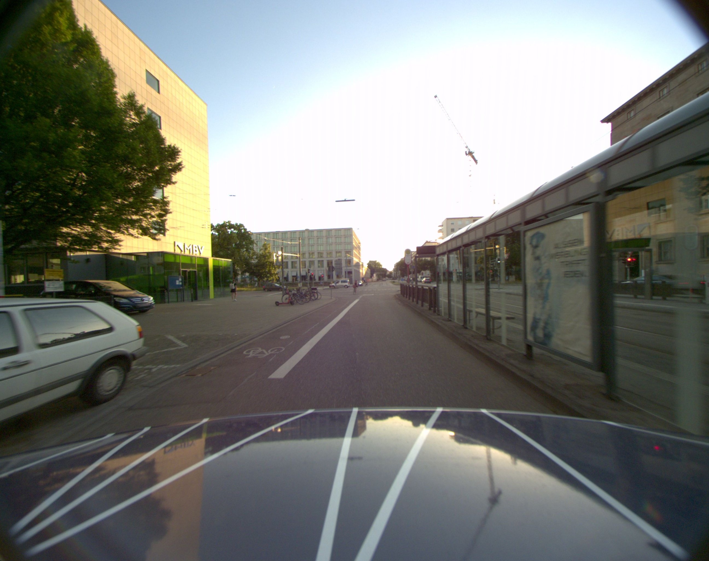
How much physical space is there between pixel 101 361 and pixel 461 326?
26.3 ft

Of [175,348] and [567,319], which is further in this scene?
[175,348]

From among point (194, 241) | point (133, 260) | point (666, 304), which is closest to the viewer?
point (666, 304)

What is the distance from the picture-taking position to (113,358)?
3461mm

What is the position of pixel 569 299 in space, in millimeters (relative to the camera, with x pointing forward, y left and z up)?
(3072, -2638, -203)

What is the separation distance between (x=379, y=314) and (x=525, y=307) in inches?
323

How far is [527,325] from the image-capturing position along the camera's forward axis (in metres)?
3.91

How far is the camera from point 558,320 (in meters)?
3.25

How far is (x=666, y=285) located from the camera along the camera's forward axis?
40.9 feet

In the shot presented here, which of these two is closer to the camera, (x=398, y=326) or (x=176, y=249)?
(x=398, y=326)

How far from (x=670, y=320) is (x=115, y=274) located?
3156 cm

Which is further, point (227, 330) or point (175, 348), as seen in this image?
point (227, 330)

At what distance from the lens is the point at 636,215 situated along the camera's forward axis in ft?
11.5

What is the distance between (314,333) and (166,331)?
512cm

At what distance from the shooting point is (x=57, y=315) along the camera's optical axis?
308cm

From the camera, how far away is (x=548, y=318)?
11.3ft

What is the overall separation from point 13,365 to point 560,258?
20.2 ft

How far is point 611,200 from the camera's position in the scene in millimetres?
2557

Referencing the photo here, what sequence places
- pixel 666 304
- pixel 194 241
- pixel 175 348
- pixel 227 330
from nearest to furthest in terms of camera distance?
pixel 175 348 < pixel 227 330 < pixel 666 304 < pixel 194 241

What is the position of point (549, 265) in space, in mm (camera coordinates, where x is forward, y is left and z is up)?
(3418, -2655, 242)

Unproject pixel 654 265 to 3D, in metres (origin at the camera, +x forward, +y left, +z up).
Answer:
(25.53, -30.63, 1.84)

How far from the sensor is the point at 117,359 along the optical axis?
3.51 metres

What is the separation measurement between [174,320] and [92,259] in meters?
13.7
